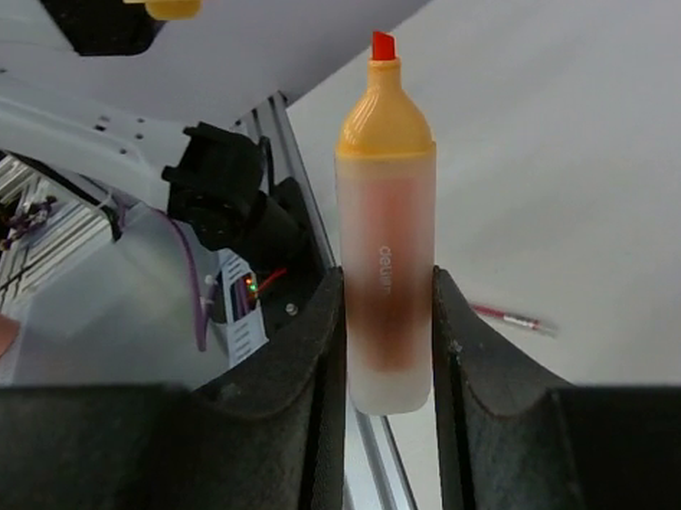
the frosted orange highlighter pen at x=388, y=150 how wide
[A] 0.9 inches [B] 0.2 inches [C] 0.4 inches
A
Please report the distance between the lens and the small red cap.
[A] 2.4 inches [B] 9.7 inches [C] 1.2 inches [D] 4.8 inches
D
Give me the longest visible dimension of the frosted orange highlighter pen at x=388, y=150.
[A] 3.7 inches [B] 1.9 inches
A
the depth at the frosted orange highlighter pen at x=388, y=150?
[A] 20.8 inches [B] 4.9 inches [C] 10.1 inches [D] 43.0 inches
B
